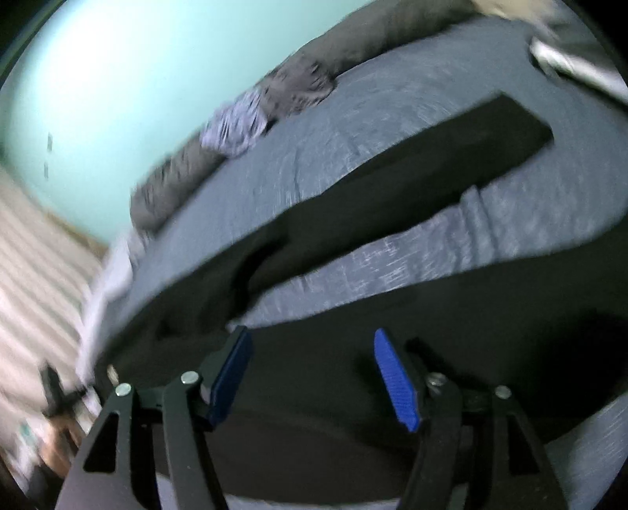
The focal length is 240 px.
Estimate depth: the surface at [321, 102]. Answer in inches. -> approx. 23.1in
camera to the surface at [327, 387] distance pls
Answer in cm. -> approx. 13.2cm
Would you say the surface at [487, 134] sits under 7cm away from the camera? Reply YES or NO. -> NO
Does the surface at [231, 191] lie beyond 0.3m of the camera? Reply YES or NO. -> YES
